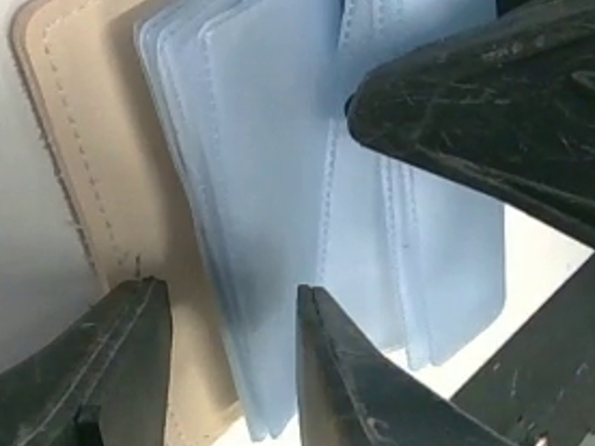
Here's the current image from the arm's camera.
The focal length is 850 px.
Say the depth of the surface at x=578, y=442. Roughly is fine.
43 centimetres
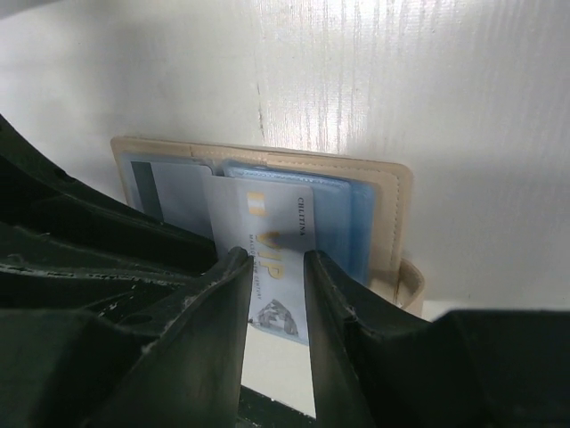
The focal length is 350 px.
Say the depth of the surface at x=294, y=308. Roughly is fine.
18 centimetres
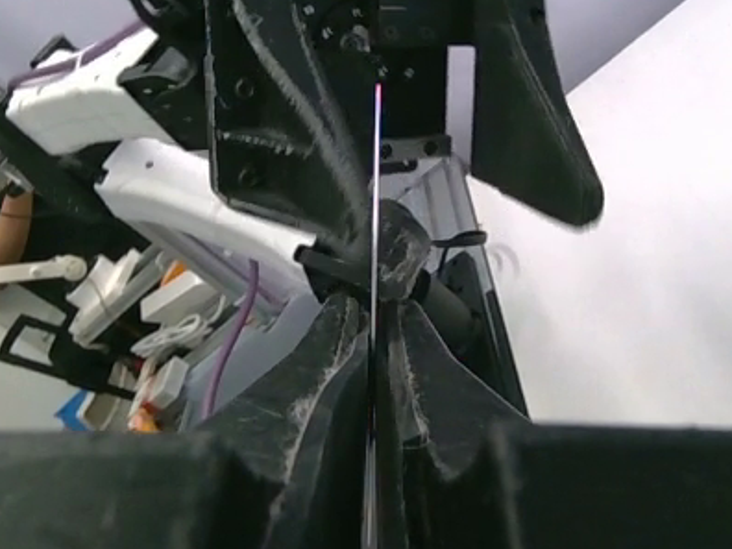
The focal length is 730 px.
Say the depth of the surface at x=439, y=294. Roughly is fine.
54 centimetres
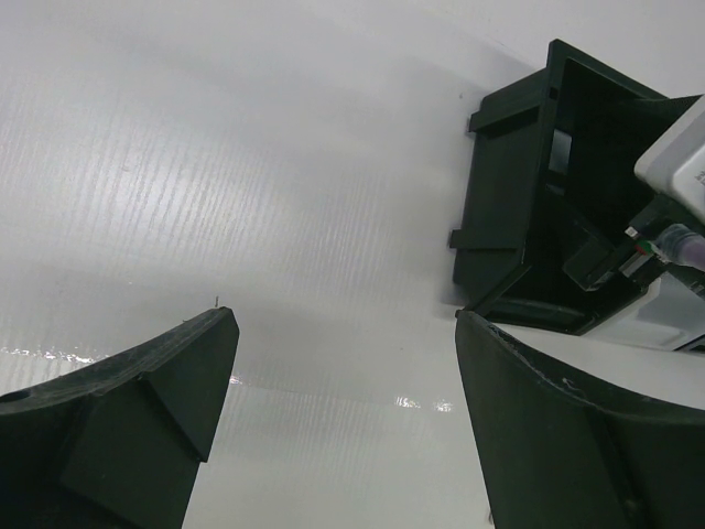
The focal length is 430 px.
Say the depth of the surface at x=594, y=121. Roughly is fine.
33 centimetres
